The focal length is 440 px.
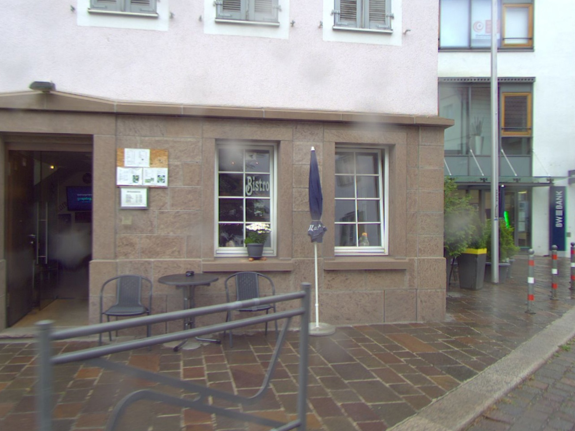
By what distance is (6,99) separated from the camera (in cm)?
479

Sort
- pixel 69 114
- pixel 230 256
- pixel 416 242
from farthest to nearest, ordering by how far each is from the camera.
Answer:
pixel 416 242 > pixel 230 256 > pixel 69 114

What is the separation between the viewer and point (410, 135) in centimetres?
610

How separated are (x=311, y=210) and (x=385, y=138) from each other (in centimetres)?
147

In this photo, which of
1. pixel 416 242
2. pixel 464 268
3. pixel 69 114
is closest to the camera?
pixel 69 114

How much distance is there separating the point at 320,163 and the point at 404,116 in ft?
4.13

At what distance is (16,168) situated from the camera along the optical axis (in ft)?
17.4

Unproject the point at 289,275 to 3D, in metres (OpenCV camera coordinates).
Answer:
(0.02, 0.73, 5.65)

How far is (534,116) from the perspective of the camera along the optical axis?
661 inches

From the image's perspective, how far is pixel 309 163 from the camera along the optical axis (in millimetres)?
5416

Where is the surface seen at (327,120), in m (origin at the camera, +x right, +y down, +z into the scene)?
(0.51, -1.18, 5.76)

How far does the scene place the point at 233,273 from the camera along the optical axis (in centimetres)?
539

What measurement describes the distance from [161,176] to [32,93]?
1712 millimetres

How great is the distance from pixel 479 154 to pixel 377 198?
1202 cm

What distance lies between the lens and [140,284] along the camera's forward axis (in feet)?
16.9

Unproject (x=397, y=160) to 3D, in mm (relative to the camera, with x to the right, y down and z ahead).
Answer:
(1444, -698, 6029)

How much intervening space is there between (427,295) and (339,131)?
240 cm

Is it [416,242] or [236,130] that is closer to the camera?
[236,130]

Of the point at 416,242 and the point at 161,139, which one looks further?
the point at 416,242

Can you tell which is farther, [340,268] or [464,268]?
[464,268]

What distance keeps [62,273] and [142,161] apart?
575cm

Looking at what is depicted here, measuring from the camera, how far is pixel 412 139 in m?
6.09

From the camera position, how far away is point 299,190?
224 inches
